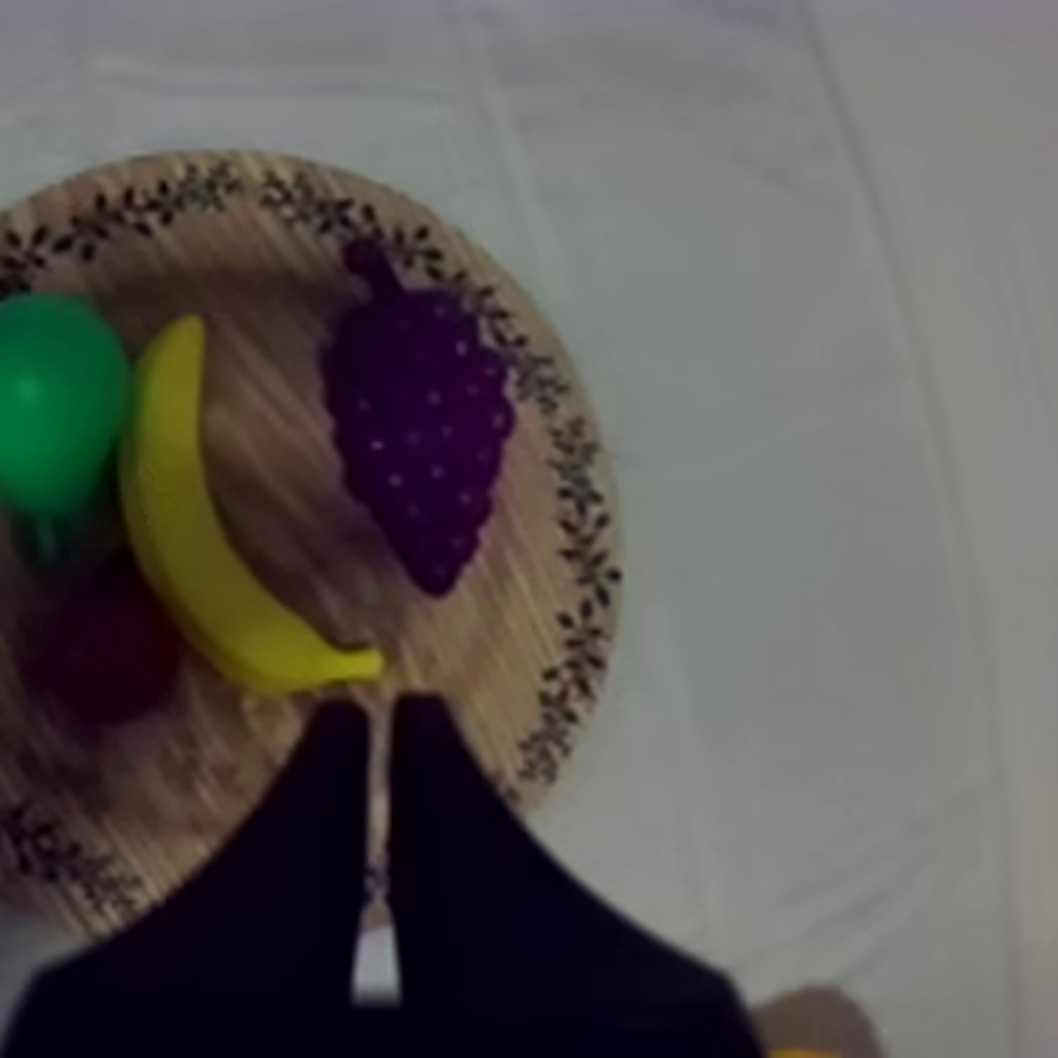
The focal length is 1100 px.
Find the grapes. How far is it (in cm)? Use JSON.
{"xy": [420, 423], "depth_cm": 37.8}
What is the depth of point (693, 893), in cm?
45.6
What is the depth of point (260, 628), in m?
0.37
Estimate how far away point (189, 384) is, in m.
0.37
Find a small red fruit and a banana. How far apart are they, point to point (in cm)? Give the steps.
Small red fruit: at (105, 640), depth ≈ 34.6 cm
Banana: at (178, 536), depth ≈ 36.3 cm
Gap in the image plane ≈ 4.0 cm
Depth gap = 36.3 - 34.6 = 1.7 cm
Distance = √(gap in the image plane² + depth gap²) = √(4.0² + 1.7²) = 4.3 cm
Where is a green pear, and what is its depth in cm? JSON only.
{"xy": [37, 392], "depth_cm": 32.9}
